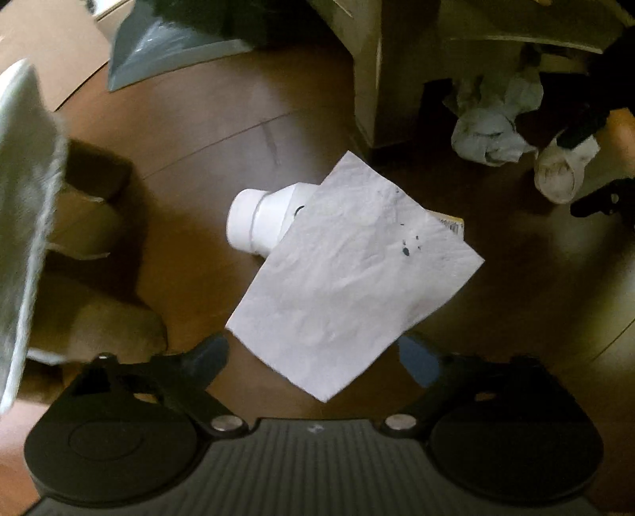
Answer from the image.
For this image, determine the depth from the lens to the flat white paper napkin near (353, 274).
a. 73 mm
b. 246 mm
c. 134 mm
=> c. 134 mm
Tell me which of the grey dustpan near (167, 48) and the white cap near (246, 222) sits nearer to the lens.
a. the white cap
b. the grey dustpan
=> a. the white cap
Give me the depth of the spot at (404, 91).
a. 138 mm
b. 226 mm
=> a. 138 mm
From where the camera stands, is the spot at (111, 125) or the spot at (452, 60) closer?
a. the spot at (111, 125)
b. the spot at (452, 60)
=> b. the spot at (452, 60)
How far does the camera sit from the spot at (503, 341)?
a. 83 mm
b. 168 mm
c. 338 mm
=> b. 168 mm
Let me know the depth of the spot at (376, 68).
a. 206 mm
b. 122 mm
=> b. 122 mm
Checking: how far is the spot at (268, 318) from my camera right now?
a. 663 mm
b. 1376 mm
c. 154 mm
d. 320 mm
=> c. 154 mm
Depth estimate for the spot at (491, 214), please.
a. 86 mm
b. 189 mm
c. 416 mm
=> b. 189 mm
